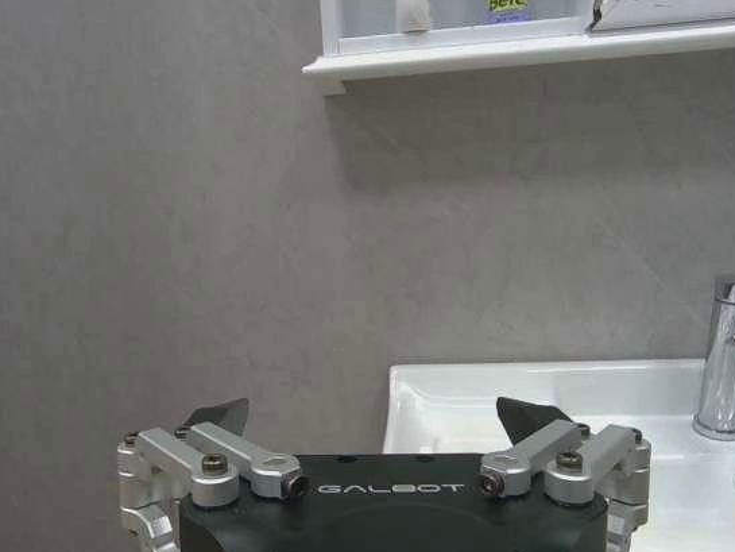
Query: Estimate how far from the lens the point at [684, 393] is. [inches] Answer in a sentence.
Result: The point at [684, 393] appears at a camera distance of 27.0 in.
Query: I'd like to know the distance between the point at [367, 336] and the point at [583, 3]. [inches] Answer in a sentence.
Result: The distance from the point at [367, 336] to the point at [583, 3] is 18.5 in.
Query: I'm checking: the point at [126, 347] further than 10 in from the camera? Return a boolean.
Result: True
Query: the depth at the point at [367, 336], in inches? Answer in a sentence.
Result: The estimated depth of the point at [367, 336] from the camera is 29.2 in.
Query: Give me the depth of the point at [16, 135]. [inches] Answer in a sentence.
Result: From the viewpoint of this photo, the point at [16, 135] is 28.7 in away.
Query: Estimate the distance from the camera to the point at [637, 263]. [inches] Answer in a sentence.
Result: In camera coordinates, the point at [637, 263] has a depth of 27.2 in.
